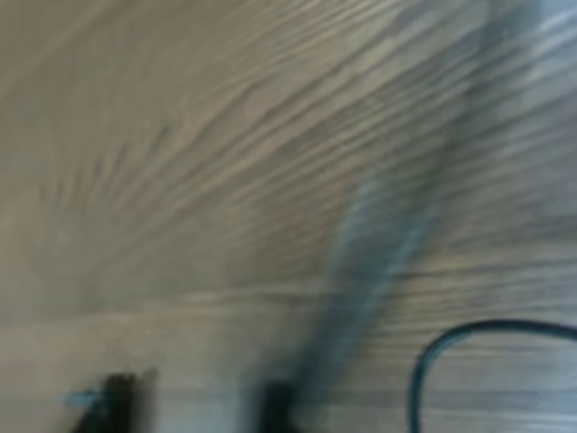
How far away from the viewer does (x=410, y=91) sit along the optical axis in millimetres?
295

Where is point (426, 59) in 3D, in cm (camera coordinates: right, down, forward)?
(6.3, -7.3, 28.6)

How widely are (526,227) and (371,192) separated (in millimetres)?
75

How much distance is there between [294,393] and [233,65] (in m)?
0.213

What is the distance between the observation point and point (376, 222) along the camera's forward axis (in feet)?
1.071

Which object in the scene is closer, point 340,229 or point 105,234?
point 340,229

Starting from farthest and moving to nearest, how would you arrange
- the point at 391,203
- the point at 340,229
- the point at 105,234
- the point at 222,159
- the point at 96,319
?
1. the point at 96,319
2. the point at 105,234
3. the point at 222,159
4. the point at 340,229
5. the point at 391,203

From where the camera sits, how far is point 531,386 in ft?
1.010

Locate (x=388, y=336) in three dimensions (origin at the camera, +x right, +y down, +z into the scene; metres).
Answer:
(0.053, 0.066, 0.345)

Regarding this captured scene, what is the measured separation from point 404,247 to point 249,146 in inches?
4.23

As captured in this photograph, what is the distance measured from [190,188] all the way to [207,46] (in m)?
0.095

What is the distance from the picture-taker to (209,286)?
415 mm

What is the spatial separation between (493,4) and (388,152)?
83 millimetres

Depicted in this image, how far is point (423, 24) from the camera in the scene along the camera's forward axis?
0.281m

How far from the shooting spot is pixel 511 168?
281 mm

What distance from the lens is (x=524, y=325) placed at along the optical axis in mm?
300

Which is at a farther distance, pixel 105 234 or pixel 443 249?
pixel 105 234

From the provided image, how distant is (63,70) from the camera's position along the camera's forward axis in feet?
1.436

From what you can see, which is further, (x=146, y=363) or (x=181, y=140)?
(x=146, y=363)

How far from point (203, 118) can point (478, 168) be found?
6.58 inches

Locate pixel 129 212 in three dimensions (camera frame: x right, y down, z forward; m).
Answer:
(-0.120, -0.003, 0.442)

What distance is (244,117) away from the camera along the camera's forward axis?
13.94 inches

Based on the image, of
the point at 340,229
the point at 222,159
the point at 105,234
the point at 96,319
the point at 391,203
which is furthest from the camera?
the point at 96,319
